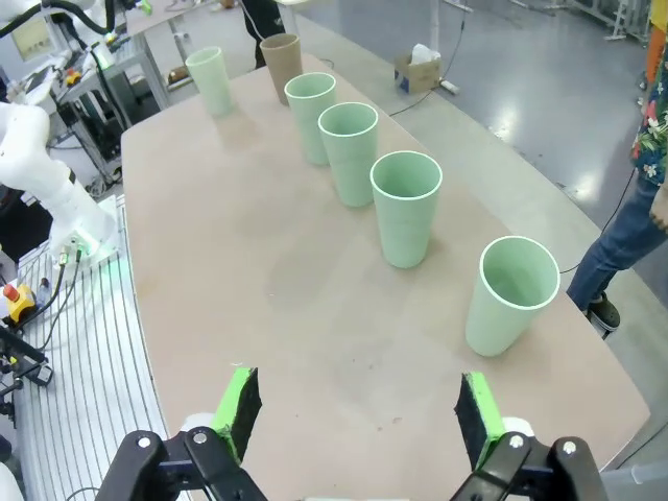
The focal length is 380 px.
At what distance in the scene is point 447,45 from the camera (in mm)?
2729

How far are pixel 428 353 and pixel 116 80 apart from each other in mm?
2672

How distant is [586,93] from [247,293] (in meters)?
2.978

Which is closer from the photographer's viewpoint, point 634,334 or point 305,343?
point 305,343

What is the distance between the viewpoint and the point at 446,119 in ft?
7.028

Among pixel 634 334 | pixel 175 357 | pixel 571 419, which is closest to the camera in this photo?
pixel 571 419

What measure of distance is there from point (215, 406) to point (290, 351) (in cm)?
13.1

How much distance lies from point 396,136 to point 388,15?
11.429 ft

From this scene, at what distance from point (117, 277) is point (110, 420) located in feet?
1.157

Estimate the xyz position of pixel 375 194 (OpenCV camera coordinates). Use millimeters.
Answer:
(49, -83, 441)

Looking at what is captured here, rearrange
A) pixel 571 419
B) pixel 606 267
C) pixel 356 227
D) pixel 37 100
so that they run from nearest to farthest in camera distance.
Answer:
pixel 571 419 → pixel 356 227 → pixel 606 267 → pixel 37 100

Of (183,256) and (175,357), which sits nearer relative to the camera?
(175,357)

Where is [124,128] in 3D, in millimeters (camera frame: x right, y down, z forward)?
(-1419, -918, 2144)

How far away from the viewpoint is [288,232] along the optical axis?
61.9 cm

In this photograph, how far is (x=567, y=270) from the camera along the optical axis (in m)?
1.475

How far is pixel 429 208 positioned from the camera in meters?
0.435

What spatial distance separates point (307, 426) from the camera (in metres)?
0.441

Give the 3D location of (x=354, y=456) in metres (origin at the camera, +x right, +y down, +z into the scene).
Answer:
(0.025, 0.233, 0.413)

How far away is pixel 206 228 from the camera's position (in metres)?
0.652

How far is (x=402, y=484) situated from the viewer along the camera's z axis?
0.385m

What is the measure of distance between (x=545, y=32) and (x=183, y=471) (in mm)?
4252

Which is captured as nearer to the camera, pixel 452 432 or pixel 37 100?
pixel 452 432

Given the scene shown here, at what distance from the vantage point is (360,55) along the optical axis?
2764mm
